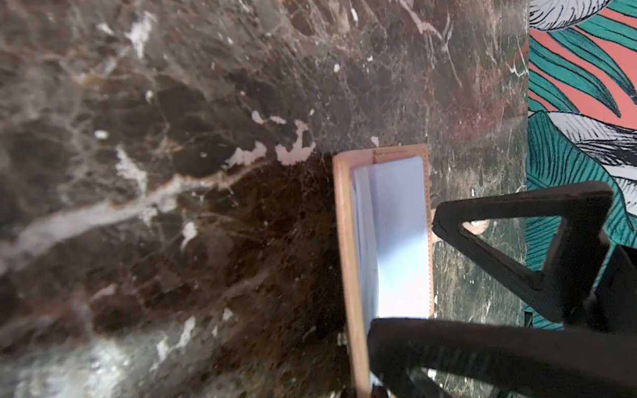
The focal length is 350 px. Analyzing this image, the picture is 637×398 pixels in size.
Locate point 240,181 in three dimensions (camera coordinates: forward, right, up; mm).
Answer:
(113, -23, 5)

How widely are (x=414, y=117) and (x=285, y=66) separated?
10.8 centimetres

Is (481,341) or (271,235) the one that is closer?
(481,341)

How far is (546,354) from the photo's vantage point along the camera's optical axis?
0.07 metres

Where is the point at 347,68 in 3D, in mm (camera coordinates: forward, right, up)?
(155, 14, 54)

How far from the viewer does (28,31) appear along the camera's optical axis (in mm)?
76

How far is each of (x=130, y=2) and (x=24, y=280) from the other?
0.06 m

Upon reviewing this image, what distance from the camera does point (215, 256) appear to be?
0.348 ft

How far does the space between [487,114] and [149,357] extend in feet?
1.16

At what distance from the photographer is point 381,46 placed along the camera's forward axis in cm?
17.8

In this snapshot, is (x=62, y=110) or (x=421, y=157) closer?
(x=62, y=110)

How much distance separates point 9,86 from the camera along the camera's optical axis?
0.07 metres

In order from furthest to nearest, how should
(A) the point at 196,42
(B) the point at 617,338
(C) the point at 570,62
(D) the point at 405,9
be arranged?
(C) the point at 570,62 → (D) the point at 405,9 → (A) the point at 196,42 → (B) the point at 617,338

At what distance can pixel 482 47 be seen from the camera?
327 mm

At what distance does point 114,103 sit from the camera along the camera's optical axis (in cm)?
8.7

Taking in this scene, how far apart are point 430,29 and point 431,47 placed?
1.1 cm

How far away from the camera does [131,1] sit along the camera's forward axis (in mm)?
90

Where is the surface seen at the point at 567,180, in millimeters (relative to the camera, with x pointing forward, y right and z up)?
(574, 450, 32)

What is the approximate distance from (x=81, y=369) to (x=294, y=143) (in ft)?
0.28

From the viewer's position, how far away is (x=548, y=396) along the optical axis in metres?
0.07

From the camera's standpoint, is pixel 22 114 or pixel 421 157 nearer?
pixel 22 114

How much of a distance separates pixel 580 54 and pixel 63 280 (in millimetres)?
745

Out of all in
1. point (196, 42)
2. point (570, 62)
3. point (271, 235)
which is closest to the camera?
point (196, 42)
